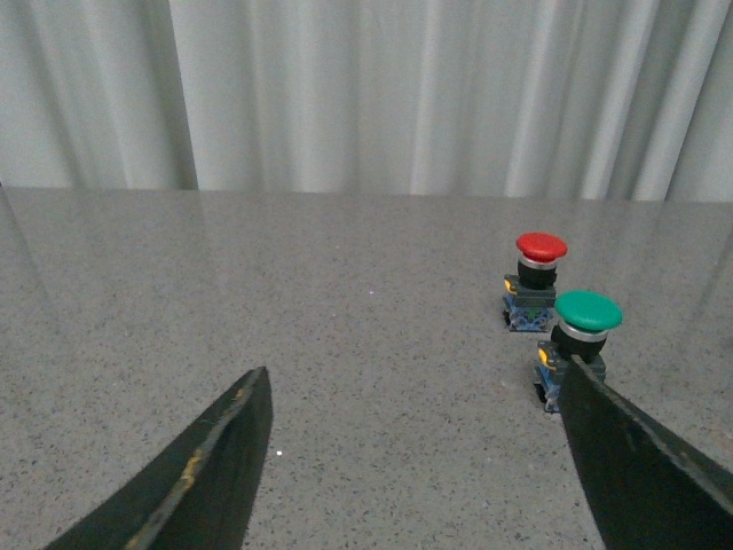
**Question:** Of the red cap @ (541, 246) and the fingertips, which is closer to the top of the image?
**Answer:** the red cap @ (541, 246)

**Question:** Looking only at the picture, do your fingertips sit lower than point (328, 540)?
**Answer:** no

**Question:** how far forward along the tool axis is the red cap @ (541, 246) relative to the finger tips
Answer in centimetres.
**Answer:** 23.7 centimetres

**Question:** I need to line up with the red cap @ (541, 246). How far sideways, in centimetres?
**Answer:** 12.4 centimetres right

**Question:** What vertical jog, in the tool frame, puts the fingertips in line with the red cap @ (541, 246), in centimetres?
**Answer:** 8.5 centimetres down

